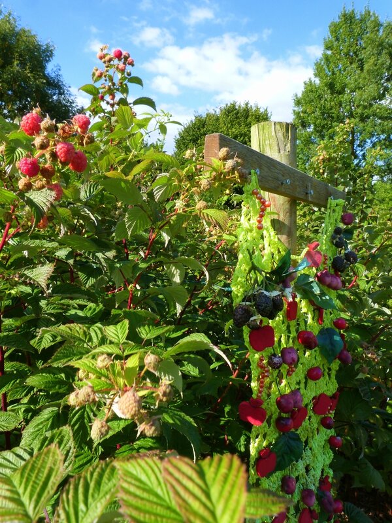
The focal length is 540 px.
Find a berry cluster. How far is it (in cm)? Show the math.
Position in the image: (262, 208)
Endpoints: (257, 189), (261, 229)
Size in pixels = sqrt((261 - 257)^2 + (229 - 189)^2) = 40 px
Actual size: about 8.3 cm
Depth = focal length * actual size / size in pixels = 540 * 8.3 / 40 = 112.0 cm
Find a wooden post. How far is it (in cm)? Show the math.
Position in the image: (286, 154)
Endpoints: (272, 121), (293, 252)
Size in pixels = sqrt((293 - 272)^2 + (252 - 121)^2) = 133 px
Actual size: about 35.7 cm
Depth = focal length * actual size / size in pixels = 540 * 35.7 / 133 = 144.9 cm
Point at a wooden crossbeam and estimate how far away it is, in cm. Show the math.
Position in the image: (274, 173)
Endpoints: (206, 140), (344, 198)
Size in pixels = sqrt((344 - 206)^2 + (198 - 140)^2) = 150 px
Actual size: about 34.9 cm
Depth = focal length * actual size / size in pixels = 540 * 34.9 / 150 = 125.6 cm
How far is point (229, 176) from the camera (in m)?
1.063
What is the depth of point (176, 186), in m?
1.161
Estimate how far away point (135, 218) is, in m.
1.079
